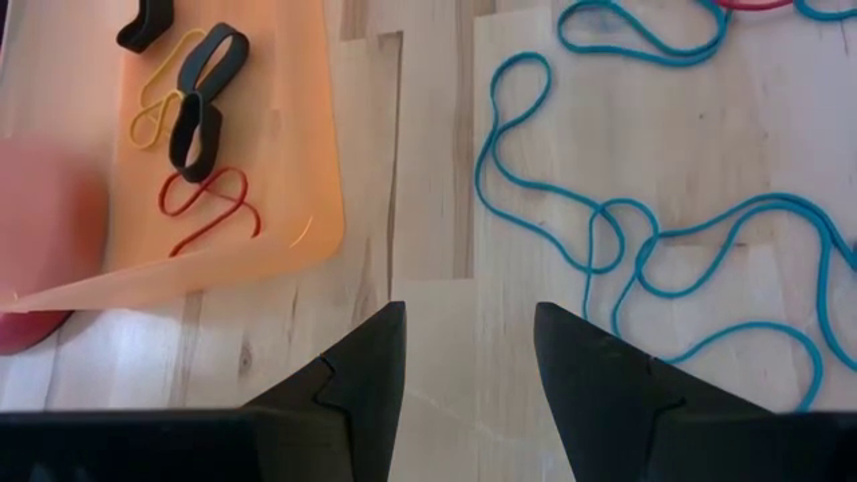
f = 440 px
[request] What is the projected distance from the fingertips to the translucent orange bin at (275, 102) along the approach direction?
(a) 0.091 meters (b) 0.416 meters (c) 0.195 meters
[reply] (c) 0.195 meters
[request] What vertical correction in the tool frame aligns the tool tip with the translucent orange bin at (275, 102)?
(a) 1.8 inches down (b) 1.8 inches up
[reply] (b) 1.8 inches up
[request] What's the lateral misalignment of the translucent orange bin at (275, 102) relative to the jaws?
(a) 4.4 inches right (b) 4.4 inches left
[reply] (b) 4.4 inches left
